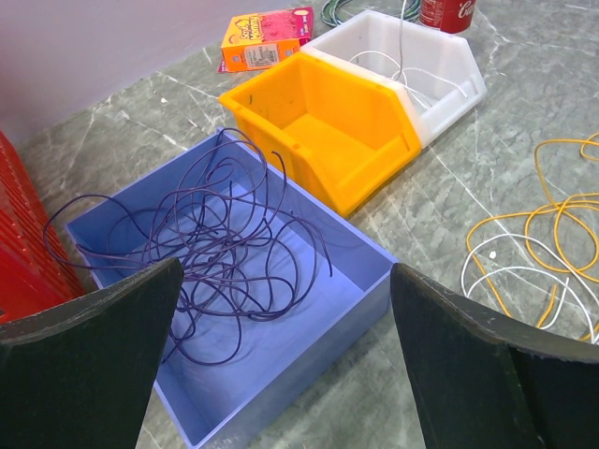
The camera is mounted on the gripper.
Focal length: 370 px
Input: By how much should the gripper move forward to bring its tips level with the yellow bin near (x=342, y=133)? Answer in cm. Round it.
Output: 29
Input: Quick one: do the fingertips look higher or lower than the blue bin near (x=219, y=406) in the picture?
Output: higher
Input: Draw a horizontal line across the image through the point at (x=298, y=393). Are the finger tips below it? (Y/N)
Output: N
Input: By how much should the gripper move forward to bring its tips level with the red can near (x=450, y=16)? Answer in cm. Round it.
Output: 40
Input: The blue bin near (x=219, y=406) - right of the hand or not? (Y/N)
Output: N
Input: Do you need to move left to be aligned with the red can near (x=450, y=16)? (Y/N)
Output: N
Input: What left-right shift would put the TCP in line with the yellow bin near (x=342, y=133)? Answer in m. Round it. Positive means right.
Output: 0.05
